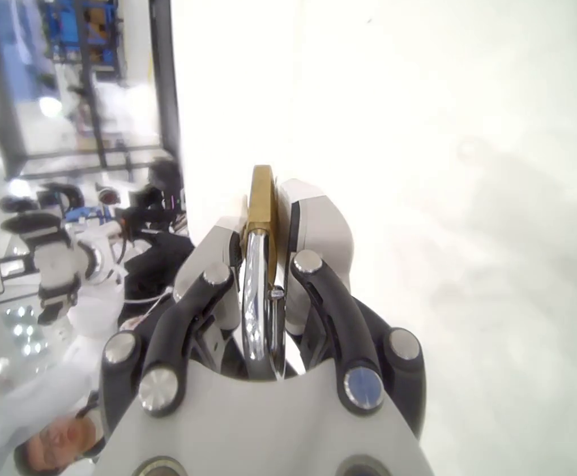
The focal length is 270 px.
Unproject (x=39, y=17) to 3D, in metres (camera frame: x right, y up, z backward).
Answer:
(-2.705, 2.365, -2.318)

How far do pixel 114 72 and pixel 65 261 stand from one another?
3948 millimetres

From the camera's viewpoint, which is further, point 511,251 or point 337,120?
point 337,120

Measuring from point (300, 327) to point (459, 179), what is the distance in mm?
133

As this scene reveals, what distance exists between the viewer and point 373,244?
0.745 feet

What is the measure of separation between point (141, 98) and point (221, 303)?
12.586ft

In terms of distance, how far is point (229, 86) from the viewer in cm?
33.9

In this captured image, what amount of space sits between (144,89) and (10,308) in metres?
3.78

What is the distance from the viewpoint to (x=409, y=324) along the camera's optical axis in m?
0.22

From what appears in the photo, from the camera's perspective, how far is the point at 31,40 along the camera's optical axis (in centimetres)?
235.4

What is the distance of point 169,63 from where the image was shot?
107.9 centimetres

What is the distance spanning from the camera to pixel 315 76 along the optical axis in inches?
8.79

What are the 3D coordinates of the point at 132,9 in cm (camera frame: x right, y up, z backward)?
(-170.5, 247.8, -248.5)

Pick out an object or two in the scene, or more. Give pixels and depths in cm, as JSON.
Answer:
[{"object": "brass padlock", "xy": [261, 187], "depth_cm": 10.4}, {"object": "chrome shackle", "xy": [255, 291], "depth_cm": 9.0}]

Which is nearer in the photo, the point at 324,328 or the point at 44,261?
the point at 324,328

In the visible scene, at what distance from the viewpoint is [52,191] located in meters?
1.93

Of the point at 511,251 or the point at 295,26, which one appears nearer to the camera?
the point at 511,251

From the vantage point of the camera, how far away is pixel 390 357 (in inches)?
2.85
